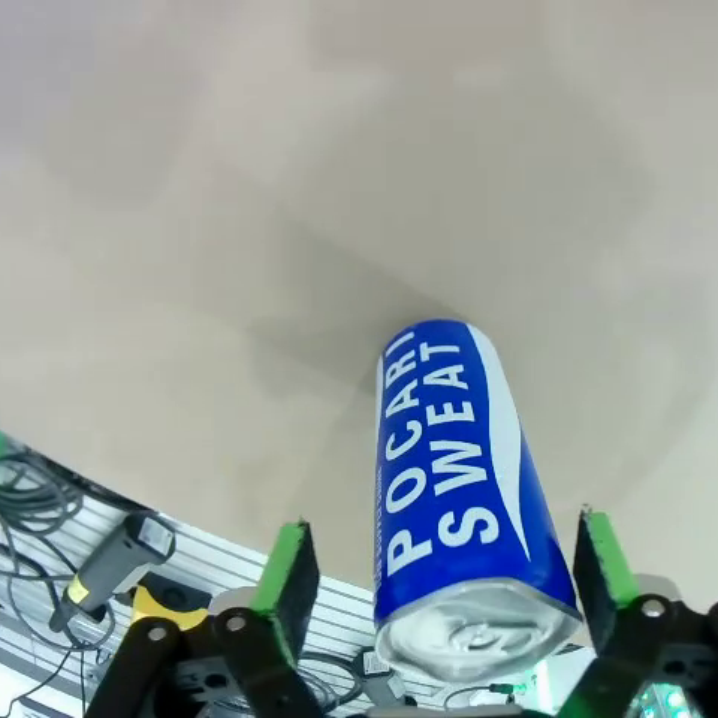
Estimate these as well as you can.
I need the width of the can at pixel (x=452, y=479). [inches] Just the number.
1.6
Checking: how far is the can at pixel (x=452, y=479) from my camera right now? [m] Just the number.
0.125
